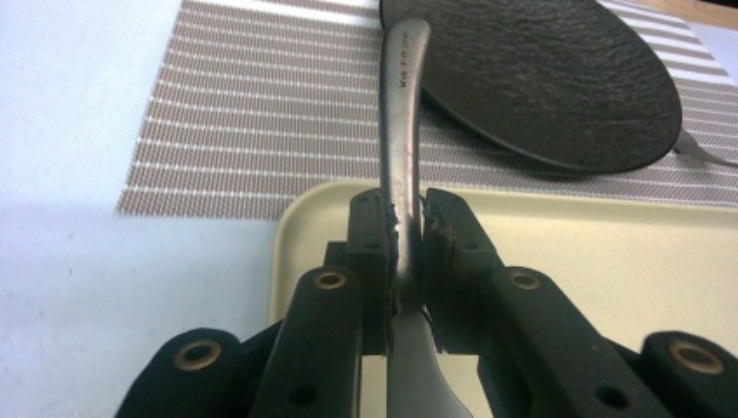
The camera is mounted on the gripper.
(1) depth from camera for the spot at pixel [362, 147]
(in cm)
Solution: 20.0 centimetres.
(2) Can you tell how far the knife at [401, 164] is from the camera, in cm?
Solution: 9.9 centimetres.
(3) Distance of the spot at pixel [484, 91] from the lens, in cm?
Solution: 23.0 centimetres.
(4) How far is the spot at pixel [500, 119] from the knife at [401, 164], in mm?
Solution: 137 millimetres.
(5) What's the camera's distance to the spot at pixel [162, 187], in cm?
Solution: 16.4 centimetres.
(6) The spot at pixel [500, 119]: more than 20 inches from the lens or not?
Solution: No.
